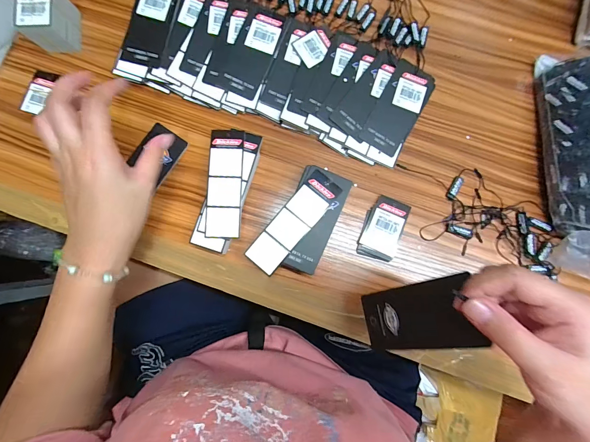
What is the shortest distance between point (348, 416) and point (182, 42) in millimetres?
424

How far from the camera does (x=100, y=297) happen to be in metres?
0.263

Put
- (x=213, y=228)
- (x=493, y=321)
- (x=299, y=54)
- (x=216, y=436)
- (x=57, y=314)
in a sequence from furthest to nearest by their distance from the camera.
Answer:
(x=299, y=54), (x=213, y=228), (x=57, y=314), (x=216, y=436), (x=493, y=321)

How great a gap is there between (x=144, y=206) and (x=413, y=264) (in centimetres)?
28.5

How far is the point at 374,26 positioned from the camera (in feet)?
1.249

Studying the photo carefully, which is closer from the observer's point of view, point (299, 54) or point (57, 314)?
point (57, 314)

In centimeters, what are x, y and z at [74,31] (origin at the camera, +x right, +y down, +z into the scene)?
(-26.1, -22.4, 36.4)

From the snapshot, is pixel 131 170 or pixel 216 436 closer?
pixel 216 436

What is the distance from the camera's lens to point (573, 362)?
17.2cm

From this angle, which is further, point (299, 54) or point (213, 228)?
point (299, 54)

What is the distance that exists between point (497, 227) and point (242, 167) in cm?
29.6

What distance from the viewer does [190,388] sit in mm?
249

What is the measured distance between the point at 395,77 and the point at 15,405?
488 millimetres

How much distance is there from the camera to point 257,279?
1.145ft

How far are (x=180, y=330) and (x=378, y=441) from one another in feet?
1.031

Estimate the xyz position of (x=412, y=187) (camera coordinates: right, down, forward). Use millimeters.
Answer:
(137, -39, 362)

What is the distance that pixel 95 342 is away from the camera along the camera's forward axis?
10.89 inches

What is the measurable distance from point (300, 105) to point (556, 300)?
292 millimetres

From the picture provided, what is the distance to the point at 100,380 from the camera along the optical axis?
0.953 feet

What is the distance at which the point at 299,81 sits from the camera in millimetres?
359

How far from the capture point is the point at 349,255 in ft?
1.155

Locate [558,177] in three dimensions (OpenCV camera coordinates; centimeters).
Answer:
(28.2, -4.7, 33.0)

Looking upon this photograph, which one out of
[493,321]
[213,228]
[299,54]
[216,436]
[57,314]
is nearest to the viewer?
[493,321]
